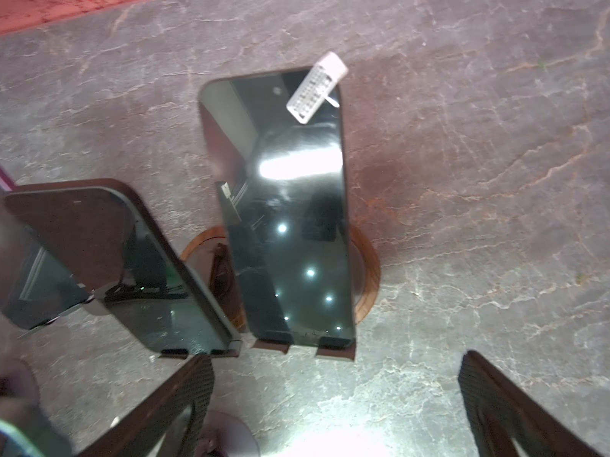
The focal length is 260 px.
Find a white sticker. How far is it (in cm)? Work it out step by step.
Pixel: (328, 70)
Endpoints: (305, 78), (328, 96)
Size in pixels = √((328 − 305)² + (96 − 78)²) = 29 px
True size ≈ 1.2 cm
Distance = focal length × true size / size in pixels = 260 × 1.2 / 29 = 10.8 cm
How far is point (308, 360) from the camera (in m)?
0.214
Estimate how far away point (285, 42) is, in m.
0.292
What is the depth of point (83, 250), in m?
0.144
